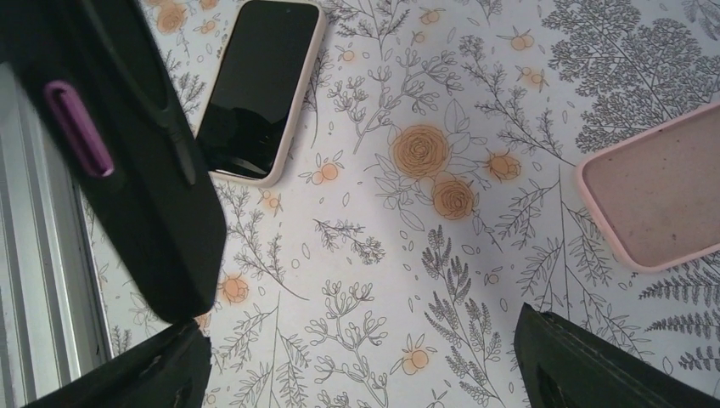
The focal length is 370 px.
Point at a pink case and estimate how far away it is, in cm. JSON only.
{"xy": [649, 180], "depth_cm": 21.8}
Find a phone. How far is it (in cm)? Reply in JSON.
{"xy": [246, 129], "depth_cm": 26.9}
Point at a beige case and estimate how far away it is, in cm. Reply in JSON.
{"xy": [266, 182], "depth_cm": 26.0}
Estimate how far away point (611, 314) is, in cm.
21.1
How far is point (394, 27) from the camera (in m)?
0.278
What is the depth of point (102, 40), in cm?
7.6
